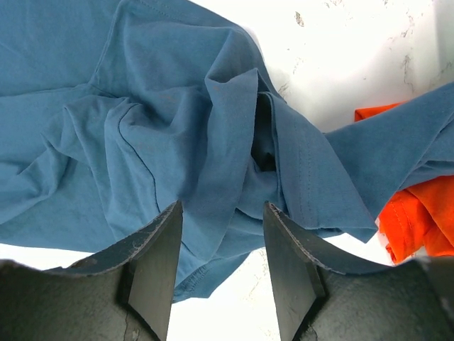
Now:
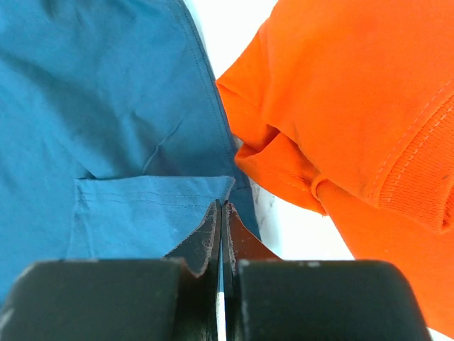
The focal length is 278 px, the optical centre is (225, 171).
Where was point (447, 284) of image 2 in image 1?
out of view
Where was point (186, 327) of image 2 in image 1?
on the gripper
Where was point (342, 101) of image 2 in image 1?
out of view
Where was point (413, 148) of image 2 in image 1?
out of view
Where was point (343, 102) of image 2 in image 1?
out of view
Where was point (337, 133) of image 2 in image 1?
out of view
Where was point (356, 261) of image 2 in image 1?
on the gripper
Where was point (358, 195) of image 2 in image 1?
out of view
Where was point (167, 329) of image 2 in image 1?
on the gripper
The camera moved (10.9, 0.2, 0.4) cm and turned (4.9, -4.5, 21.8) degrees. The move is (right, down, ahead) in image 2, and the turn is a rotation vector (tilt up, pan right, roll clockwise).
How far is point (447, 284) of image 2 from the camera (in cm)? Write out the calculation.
In image 1: out of view, so can't triangulate
Depth by eye ≈ 11.9 cm
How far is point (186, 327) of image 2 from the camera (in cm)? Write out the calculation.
In image 1: it moves with the camera, so can't triangulate
Depth by eye ≈ 4.2 cm
